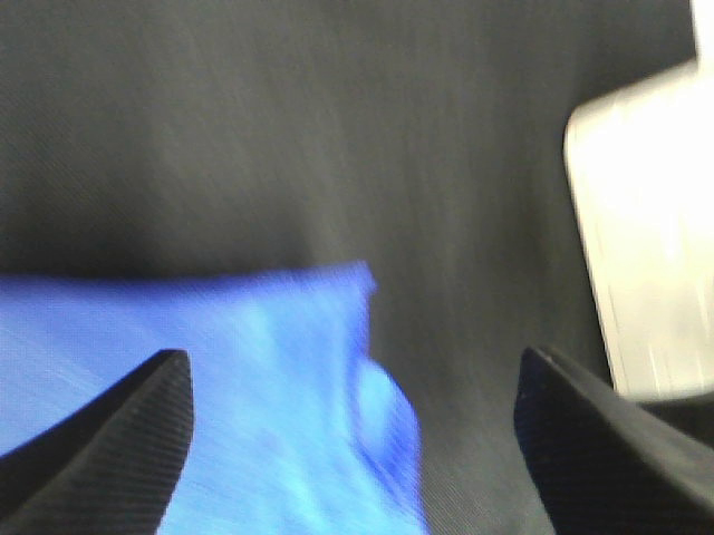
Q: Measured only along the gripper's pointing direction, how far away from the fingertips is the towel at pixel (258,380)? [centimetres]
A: 10.7 centimetres
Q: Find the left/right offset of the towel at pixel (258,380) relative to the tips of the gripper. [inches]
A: 1.6 inches left
